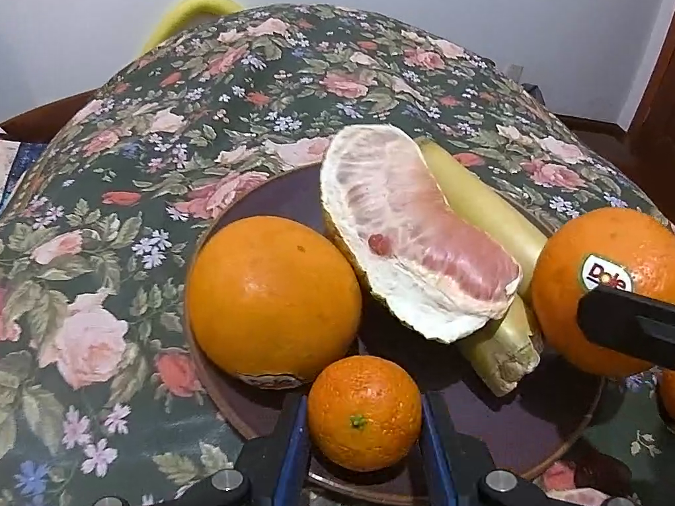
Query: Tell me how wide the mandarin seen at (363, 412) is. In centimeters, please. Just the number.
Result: 3.1
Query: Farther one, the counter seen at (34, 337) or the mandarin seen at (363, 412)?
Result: counter
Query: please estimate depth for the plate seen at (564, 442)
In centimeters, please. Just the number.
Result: 13.6
